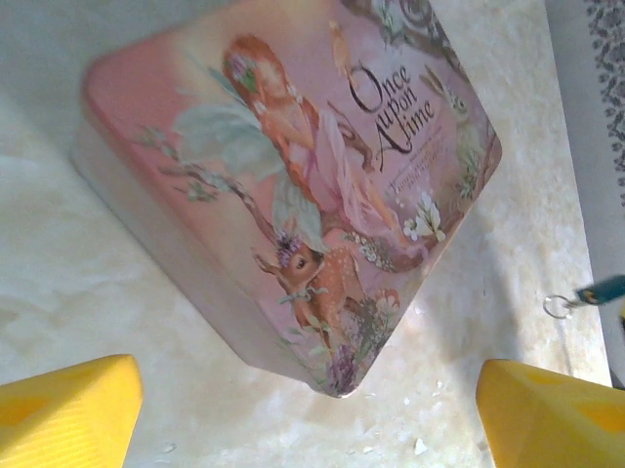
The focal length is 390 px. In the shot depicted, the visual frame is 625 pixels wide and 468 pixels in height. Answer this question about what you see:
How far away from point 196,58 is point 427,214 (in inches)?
6.16

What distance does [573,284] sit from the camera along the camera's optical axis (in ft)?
1.840

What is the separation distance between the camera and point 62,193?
0.198 m

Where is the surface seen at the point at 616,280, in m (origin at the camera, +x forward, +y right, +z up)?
(0.238, 0.194, -0.027)

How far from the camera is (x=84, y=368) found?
0.277 feet

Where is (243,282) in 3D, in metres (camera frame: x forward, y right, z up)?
(0.160, -0.026, -0.019)

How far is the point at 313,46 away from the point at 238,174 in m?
0.088

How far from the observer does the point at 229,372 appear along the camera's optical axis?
238 millimetres

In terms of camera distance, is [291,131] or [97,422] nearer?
[97,422]

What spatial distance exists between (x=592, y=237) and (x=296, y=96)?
27.08 inches

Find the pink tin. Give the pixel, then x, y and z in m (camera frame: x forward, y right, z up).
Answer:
(294, 195), at (0.179, -0.005, 0.019)

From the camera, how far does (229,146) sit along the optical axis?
16.3 centimetres

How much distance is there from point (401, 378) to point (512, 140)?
362 millimetres

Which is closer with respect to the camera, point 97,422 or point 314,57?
point 97,422

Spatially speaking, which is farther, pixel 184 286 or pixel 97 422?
pixel 184 286

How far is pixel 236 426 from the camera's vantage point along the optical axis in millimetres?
236

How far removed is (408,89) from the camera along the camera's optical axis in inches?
9.56

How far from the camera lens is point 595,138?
0.650m
